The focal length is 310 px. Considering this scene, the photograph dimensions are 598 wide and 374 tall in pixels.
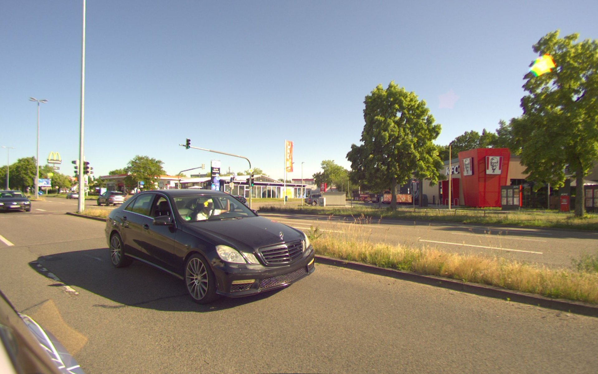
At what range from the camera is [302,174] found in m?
45.2

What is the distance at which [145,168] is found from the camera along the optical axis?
200 feet

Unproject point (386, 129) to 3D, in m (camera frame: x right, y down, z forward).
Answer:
(7.56, -4.55, 25.63)

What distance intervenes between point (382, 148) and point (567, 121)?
11.9m

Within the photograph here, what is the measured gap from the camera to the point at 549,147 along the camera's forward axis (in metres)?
17.2

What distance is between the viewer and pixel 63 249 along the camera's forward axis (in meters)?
7.77

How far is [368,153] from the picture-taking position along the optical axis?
26599 millimetres

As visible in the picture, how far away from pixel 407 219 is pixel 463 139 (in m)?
65.6

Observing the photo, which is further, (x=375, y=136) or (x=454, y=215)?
(x=375, y=136)

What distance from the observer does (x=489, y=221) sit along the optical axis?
17957 mm

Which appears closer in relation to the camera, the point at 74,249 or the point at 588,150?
the point at 74,249

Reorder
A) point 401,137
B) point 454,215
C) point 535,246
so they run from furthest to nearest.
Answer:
point 401,137
point 454,215
point 535,246

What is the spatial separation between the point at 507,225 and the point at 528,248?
1002 centimetres

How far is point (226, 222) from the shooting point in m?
5.46

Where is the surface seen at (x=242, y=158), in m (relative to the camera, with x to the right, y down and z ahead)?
(-5.31, -2.71, 31.64)

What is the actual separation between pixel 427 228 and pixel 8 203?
26.7m

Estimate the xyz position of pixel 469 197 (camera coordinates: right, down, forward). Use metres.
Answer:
(18.85, 1.20, 33.43)

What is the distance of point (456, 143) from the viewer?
7931 cm

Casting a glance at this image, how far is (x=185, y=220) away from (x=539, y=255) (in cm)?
807

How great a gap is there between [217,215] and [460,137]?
3213 inches

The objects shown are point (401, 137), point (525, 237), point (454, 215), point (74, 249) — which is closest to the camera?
point (74, 249)

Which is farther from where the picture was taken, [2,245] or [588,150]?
[588,150]

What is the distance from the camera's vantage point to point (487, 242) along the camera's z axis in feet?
32.3
